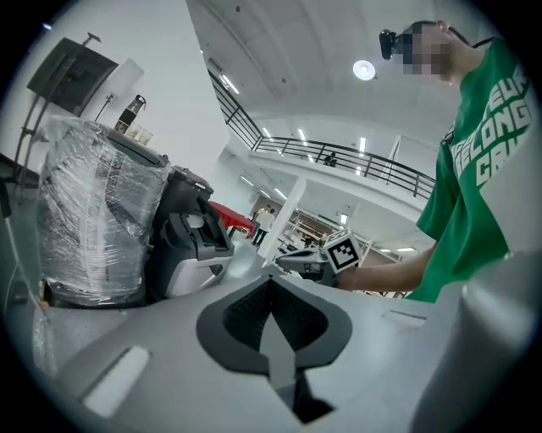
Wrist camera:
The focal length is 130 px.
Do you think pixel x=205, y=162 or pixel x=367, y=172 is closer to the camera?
pixel x=205, y=162

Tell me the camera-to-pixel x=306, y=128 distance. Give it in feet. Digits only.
18.2

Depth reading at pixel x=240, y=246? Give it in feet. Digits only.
11.0

